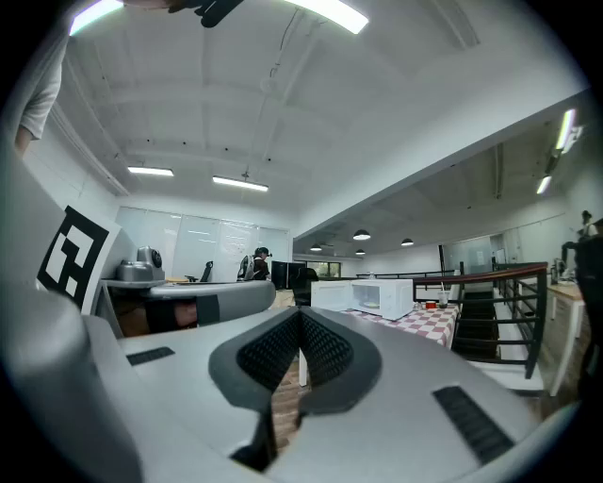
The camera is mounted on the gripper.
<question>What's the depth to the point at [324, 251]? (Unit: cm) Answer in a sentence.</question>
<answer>The distance from the camera to the point at [324, 251] is 677.1 cm.</answer>
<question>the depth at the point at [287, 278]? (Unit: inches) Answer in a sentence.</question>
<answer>The depth of the point at [287, 278] is 96.5 in.</answer>
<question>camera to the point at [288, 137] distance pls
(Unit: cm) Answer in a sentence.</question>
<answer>From the viewpoint of this photo, the point at [288, 137] is 263.3 cm away.</answer>
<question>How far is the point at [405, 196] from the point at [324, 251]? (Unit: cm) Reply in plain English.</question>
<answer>Straight-line distance, the point at [405, 196] to the point at [324, 251]: 415.3 cm.</answer>
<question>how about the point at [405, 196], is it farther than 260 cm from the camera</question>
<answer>yes</answer>
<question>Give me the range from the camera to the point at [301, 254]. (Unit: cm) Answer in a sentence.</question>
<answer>From the lens, the point at [301, 254] is about 642.2 cm away.</answer>
